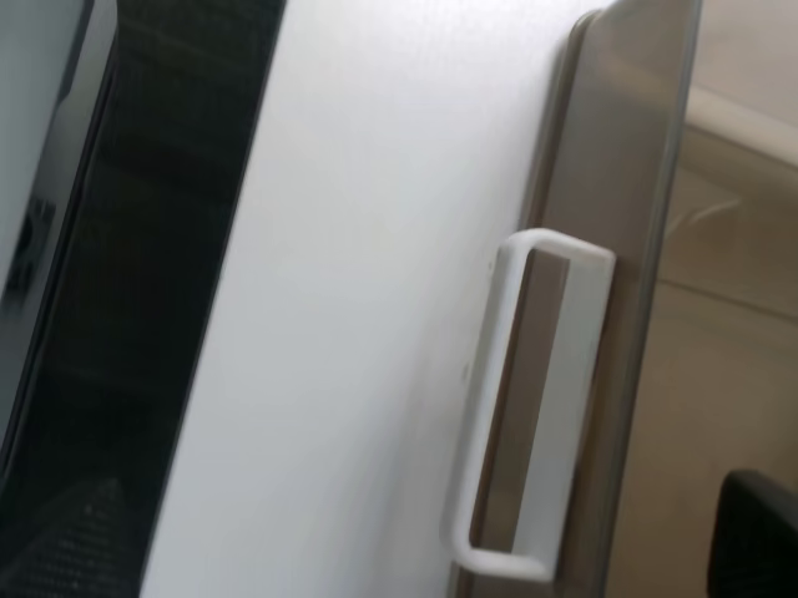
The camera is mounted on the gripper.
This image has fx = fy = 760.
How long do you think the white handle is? around 4 inches
